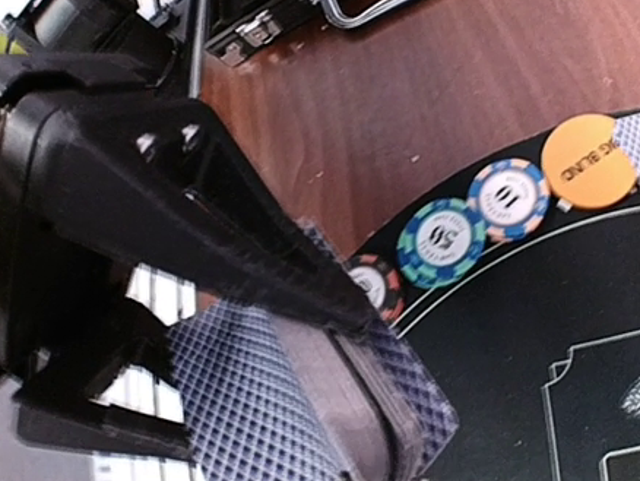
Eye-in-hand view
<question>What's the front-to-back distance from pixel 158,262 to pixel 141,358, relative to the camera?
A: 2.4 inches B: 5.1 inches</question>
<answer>A: 2.4 inches</answer>
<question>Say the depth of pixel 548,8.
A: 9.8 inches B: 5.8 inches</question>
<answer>A: 9.8 inches</answer>
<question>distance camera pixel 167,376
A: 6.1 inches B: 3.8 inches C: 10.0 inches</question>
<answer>A: 6.1 inches</answer>
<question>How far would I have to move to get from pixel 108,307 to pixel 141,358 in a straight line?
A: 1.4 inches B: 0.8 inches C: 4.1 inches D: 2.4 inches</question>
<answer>B: 0.8 inches</answer>
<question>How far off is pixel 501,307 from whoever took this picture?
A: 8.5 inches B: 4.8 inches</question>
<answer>A: 8.5 inches</answer>
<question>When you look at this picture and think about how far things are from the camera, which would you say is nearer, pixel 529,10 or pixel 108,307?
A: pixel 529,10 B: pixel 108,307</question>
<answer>B: pixel 108,307</answer>
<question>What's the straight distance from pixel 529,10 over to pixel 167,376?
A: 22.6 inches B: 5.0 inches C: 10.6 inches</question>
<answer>C: 10.6 inches</answer>
